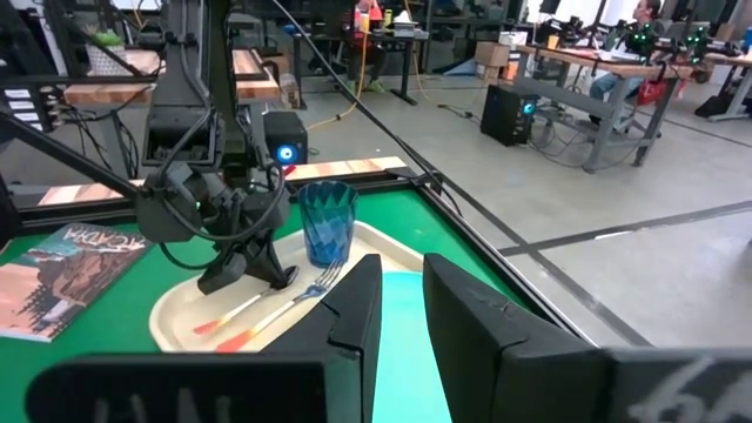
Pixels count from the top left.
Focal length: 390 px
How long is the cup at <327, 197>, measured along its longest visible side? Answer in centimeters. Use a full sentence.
Tip to tip, the cup at <327, 197> measures about 12.2 centimeters.
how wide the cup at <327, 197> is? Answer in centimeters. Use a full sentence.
The breadth of the cup at <327, 197> is about 7.4 centimeters.
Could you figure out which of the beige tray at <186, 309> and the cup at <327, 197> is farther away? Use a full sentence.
Of the pair the beige tray at <186, 309> and the cup at <327, 197>, the one farther out is the cup.
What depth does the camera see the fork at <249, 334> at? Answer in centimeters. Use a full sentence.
The camera is separated from the fork at <249, 334> by 47.3 centimeters.
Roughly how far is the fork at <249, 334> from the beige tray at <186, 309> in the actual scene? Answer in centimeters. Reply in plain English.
Straight-line distance, the fork at <249, 334> to the beige tray at <186, 309>: 9.8 centimeters.
